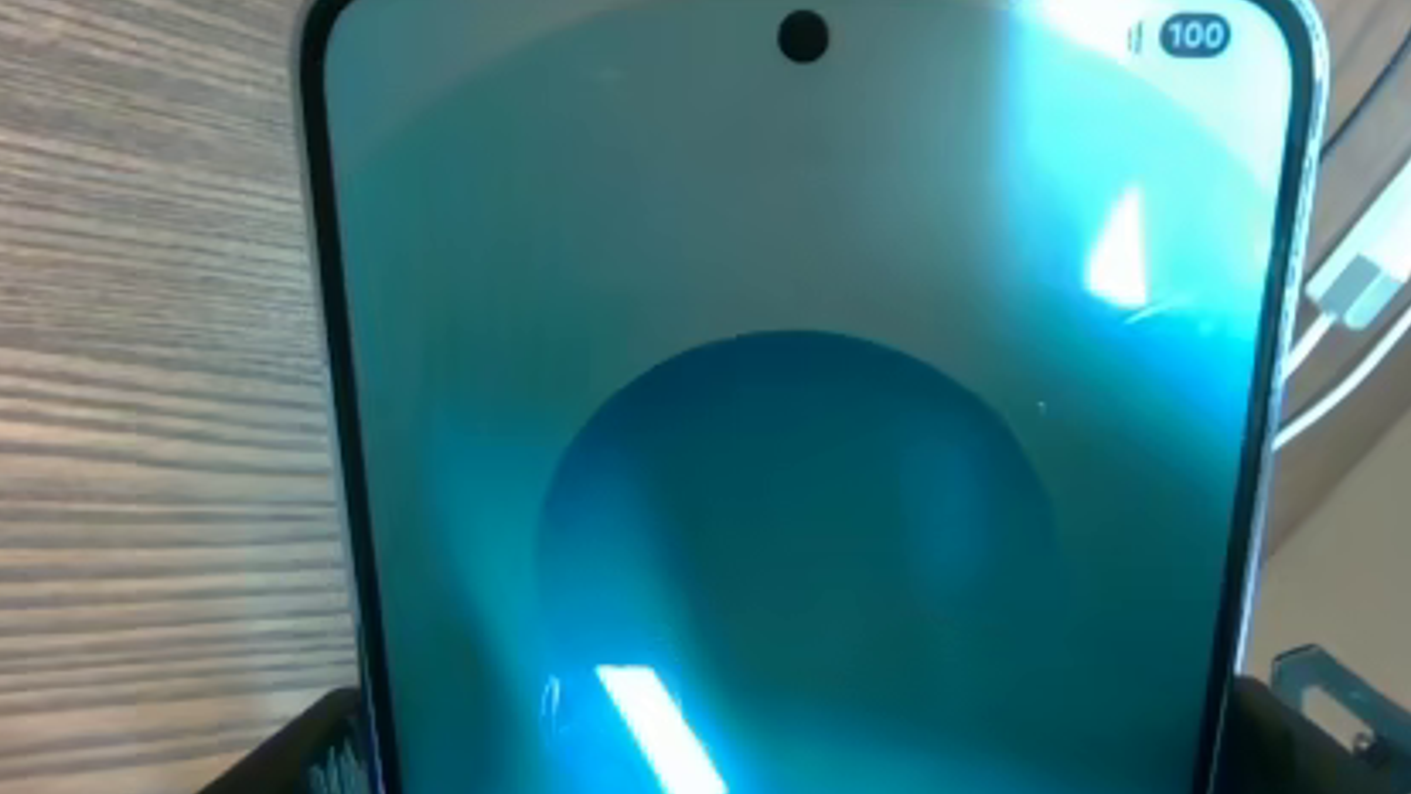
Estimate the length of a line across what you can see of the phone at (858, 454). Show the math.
Physical size ≈ 7.0 cm
Endpoints: (337, 457), (1264, 453)
Size in pixels = √((1264 − 337)² + (457 − 453)²) = 927 px
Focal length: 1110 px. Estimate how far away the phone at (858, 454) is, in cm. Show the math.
Depth = focal length × physical size / size in pixels = 1110 × 7.0 / 927 = 8.4 cm
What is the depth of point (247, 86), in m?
0.174
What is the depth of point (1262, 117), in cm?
7.5
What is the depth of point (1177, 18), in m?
0.073
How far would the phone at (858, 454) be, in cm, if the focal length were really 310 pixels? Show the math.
Depth = focal length × physical size / size in pixels = 310 × 7.0 / 927 = 2.3 cm
